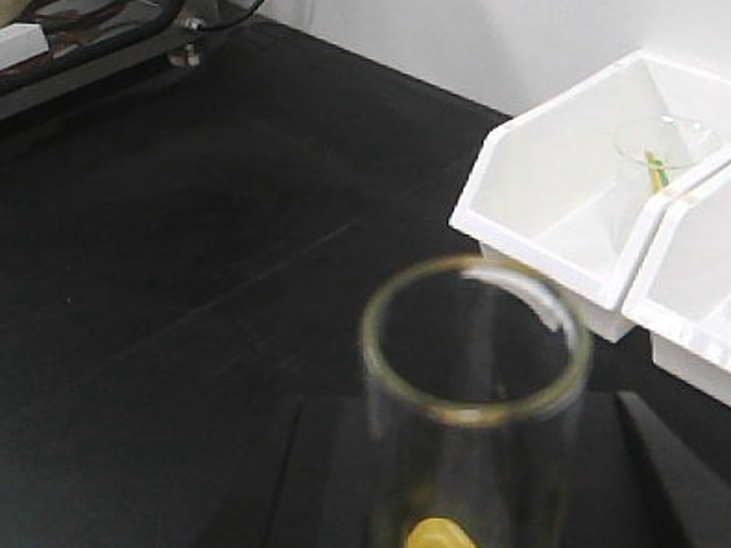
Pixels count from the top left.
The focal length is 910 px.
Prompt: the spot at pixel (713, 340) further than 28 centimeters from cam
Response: Yes

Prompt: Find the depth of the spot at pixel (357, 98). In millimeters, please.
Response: 991 millimeters

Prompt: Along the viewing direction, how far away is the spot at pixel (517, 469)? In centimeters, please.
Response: 8.6 centimeters

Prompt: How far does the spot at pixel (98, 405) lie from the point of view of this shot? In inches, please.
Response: 26.0 inches

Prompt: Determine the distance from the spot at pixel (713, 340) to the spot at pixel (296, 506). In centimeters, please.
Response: 49.4 centimeters

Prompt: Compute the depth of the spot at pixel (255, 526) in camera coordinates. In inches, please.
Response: 3.7 inches

